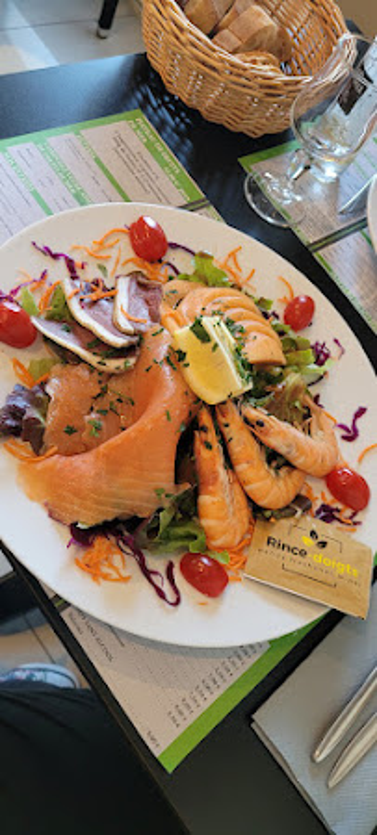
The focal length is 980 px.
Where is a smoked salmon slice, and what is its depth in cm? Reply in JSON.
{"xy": [125, 453], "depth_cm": 65.7}
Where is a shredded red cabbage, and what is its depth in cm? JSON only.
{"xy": [147, 570], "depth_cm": 64.9}
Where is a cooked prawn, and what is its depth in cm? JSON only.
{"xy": [218, 490], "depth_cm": 66.8}
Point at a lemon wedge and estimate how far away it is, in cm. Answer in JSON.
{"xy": [210, 360], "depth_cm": 67.2}
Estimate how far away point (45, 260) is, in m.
0.731
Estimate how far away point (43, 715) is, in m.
0.801
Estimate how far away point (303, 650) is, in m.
0.704
